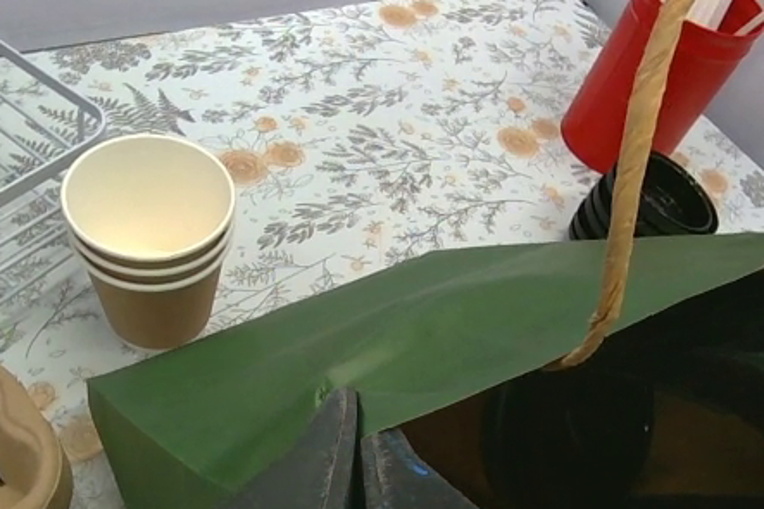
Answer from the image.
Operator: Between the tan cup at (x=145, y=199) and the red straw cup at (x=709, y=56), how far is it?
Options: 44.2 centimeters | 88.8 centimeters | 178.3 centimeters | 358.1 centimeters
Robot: 44.2 centimeters
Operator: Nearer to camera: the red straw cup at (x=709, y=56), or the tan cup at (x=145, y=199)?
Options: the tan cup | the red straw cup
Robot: the tan cup
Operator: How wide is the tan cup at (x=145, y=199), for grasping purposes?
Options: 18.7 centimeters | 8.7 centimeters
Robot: 8.7 centimeters
